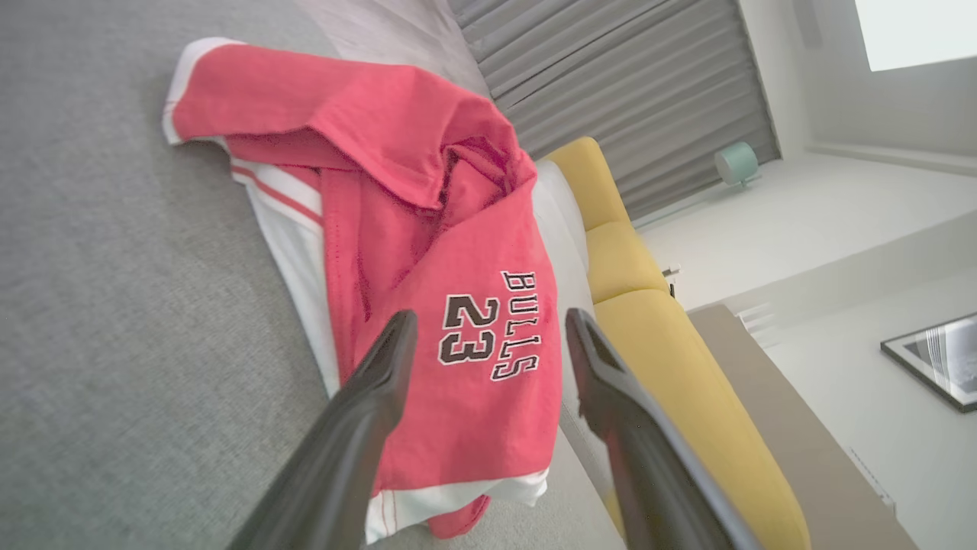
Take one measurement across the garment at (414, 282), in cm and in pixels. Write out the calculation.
Actual size ≈ 23.0 cm
Endpoints: (302, 54), (523, 501)
Size in pixels = √((523 − 302)² + (501 − 54)²) = 499 px
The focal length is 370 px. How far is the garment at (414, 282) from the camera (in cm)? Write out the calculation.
Depth = focal length × actual size / size in pixels = 370 × 23.0 / 499 = 17.1 cm
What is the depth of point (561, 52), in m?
3.106
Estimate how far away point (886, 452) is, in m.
1.136
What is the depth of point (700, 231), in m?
2.634
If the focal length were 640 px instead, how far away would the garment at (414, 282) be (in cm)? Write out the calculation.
Depth = focal length × actual size / size in pixels = 640 × 23.0 / 499 = 29.5 cm
